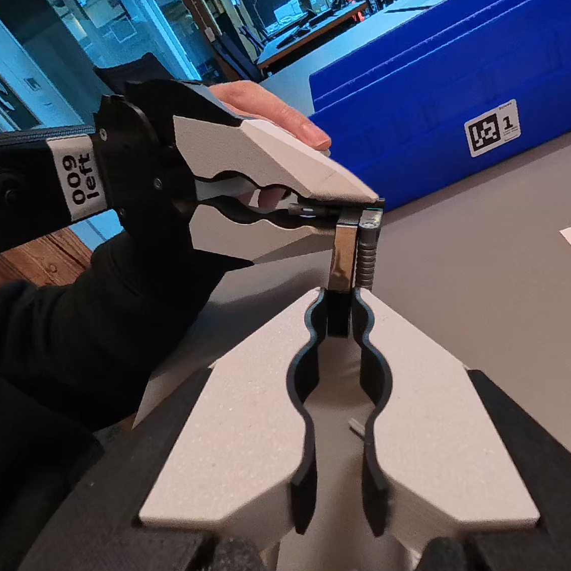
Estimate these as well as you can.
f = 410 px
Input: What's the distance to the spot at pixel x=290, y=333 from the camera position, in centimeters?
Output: approximately 10.6 cm
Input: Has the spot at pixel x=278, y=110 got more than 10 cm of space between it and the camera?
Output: yes
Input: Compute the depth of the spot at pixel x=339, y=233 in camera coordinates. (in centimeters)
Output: approximately 14.7 cm
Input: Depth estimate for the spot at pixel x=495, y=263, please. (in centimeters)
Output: approximately 24.1 cm
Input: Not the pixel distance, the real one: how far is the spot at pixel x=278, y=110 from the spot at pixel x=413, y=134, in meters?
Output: approximately 0.150 m
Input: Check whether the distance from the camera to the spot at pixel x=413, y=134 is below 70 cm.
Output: yes
